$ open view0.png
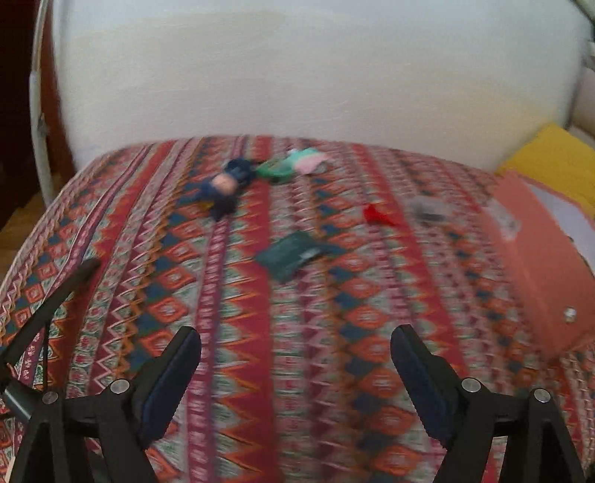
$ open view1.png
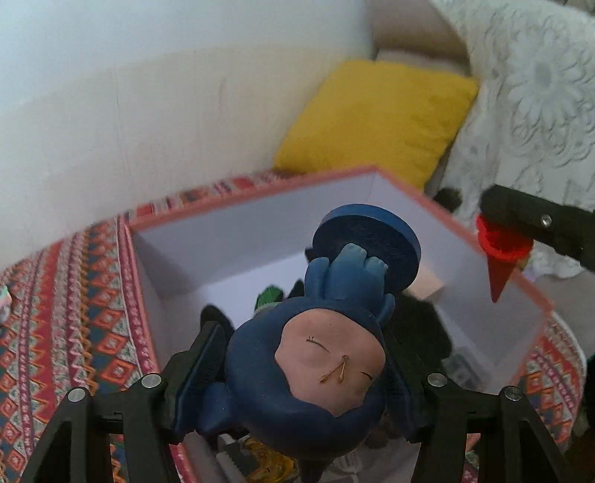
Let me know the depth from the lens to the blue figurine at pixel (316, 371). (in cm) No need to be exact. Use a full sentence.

The blue figurine at pixel (316, 371) sits 6 centimetres from the camera.

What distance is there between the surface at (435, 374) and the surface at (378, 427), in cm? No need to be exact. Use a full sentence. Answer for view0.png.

The distance of the surface at (435, 374) from the surface at (378, 427) is about 14 centimetres.

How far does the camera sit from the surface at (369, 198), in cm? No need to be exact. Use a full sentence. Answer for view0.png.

The z-distance from the camera to the surface at (369, 198) is 36 centimetres.

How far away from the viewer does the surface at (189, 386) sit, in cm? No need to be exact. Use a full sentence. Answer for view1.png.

The surface at (189, 386) is at a depth of 6 centimetres.

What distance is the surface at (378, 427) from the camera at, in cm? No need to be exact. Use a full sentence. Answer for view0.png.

Measured from the camera, the surface at (378, 427) is 15 centimetres away.

